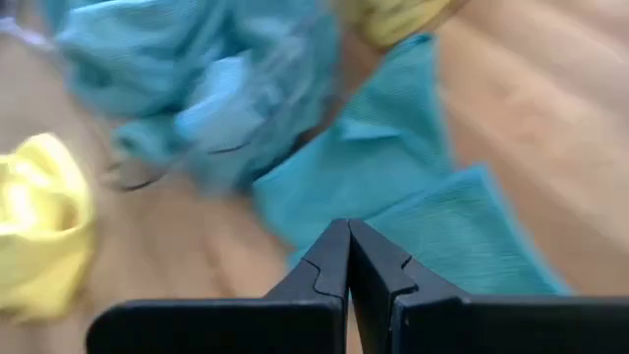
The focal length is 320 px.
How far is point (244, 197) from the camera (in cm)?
26.4
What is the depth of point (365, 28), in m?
0.267
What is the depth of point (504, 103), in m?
0.222
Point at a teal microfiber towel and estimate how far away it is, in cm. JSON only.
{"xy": [212, 70], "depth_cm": 18.9}
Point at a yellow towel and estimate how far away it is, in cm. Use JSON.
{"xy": [46, 207], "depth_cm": 29.4}
